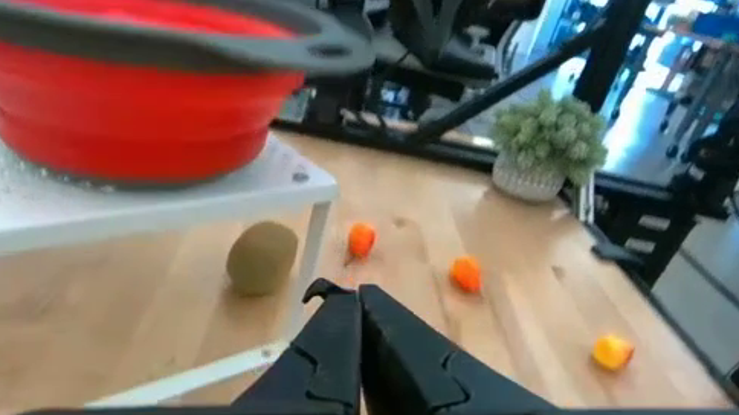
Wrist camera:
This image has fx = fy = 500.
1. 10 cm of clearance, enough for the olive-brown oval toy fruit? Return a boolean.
true
